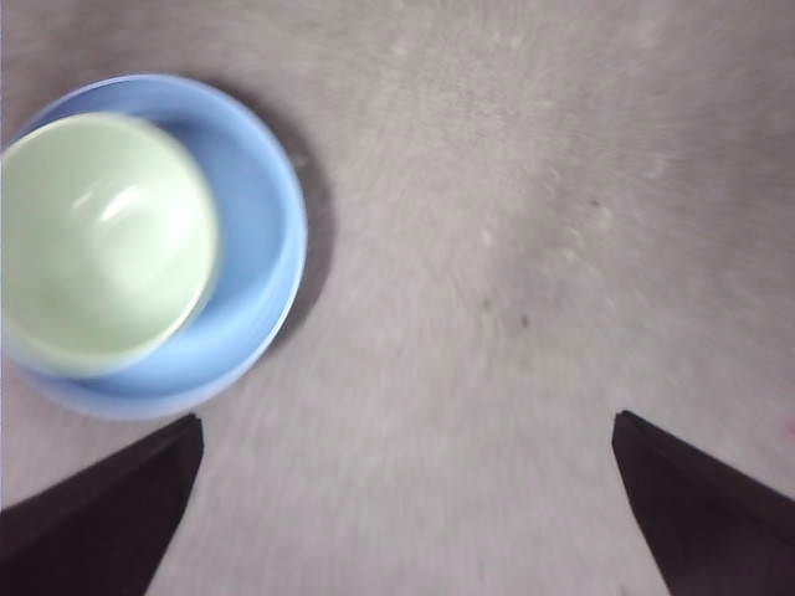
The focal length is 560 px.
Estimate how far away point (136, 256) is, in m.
0.345
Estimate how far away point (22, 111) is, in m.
0.371
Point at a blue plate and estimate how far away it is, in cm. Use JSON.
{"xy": [244, 162], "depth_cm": 34.5}
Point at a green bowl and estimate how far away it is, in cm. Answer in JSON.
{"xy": [112, 224], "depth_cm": 34.4}
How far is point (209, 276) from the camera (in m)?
0.300
